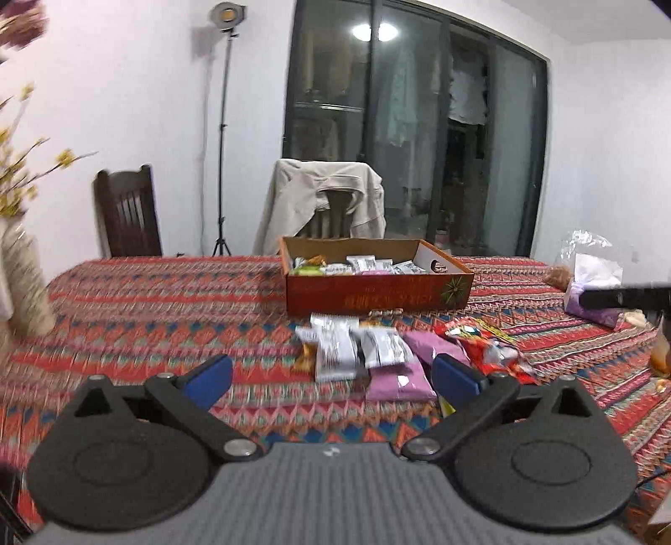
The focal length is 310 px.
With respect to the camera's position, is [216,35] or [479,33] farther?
[479,33]

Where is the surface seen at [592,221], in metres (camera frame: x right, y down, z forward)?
(2.226, -0.501, 1.976)

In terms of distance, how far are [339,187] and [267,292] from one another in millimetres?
910

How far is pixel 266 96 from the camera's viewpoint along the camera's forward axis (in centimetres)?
165.4

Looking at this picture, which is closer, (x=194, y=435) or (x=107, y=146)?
(x=194, y=435)

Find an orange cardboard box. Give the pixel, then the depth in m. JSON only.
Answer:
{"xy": [376, 294], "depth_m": 0.482}

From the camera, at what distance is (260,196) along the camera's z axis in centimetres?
185.4

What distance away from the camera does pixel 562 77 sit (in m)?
1.855

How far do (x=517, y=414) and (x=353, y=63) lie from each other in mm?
2348

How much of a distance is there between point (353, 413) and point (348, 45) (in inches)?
91.06

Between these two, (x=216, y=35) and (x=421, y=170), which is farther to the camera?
(x=421, y=170)

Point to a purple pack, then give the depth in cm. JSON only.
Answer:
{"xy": [587, 271], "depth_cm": 53.2}

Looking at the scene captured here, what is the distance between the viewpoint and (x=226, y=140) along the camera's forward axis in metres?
1.631

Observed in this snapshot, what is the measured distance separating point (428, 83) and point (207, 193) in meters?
1.775

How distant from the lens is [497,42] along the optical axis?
1800mm

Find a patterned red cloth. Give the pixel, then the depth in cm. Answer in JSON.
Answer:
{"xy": [168, 302], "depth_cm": 47.3}

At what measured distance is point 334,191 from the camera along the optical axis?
4.435 feet

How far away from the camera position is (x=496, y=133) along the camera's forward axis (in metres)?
2.125

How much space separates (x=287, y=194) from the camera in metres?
1.297

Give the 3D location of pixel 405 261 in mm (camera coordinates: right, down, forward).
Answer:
(166, -41, 707)

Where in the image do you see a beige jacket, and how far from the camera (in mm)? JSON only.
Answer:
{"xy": [322, 203], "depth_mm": 1350}

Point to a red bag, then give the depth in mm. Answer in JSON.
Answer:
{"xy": [482, 348], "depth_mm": 364}
